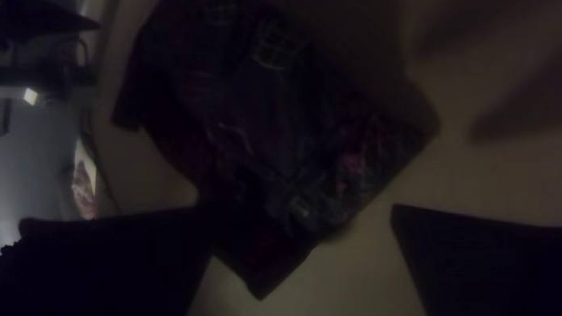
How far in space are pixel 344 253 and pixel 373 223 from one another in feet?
0.10

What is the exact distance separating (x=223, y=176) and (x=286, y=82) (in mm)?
98

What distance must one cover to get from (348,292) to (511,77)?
0.17m

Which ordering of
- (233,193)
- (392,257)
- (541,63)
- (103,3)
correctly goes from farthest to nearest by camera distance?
(103,3), (233,193), (392,257), (541,63)

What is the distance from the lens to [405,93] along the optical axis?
13.2 cm

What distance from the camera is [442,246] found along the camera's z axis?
6.5 cm

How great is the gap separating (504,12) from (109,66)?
501mm

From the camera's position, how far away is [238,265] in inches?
6.96

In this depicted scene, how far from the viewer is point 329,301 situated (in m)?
0.18

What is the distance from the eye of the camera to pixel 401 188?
0.14 metres

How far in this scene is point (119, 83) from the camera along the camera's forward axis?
1.152 feet

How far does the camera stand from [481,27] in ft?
0.33

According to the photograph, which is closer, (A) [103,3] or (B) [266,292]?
(B) [266,292]

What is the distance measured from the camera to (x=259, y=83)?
132mm

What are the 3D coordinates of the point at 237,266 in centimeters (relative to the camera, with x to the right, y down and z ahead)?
(-3.1, 7.4, 17.7)

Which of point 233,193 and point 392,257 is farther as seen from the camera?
point 233,193

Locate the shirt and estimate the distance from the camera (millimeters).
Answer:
(269, 119), 135 millimeters

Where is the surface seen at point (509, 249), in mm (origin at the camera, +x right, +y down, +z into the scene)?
(49, 21, 42)
